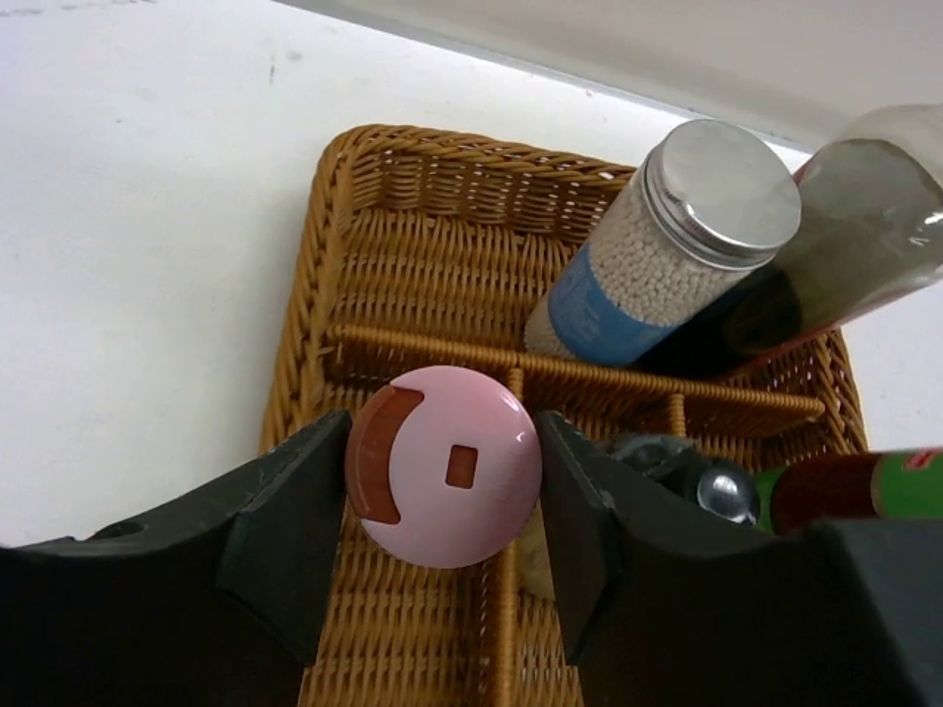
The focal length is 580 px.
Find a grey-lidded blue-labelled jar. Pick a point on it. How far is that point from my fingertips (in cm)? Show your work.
Where the fingertips would meet: pixel (442, 425), depth ≈ 14.9 cm
Grey-lidded blue-labelled jar: pixel (709, 209), depth ≈ 19.6 cm
Ahead = object depth - fingertip depth = 19.6 - 14.9 = 4.7 cm
Right of the fingertips ≈ 9.0 cm
Down from the fingertips ≈ -6.9 cm
Straight-line distance = sqrt(ahead^2 + right^2 + down^2) = sqrt(4.7^2 + 9.0^2 + (-6.9)^2) = 12.3 cm
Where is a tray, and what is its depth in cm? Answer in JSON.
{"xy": [436, 236], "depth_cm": 34.5}
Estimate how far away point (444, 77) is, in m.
0.407
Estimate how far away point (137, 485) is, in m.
0.270
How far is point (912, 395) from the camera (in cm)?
39.3
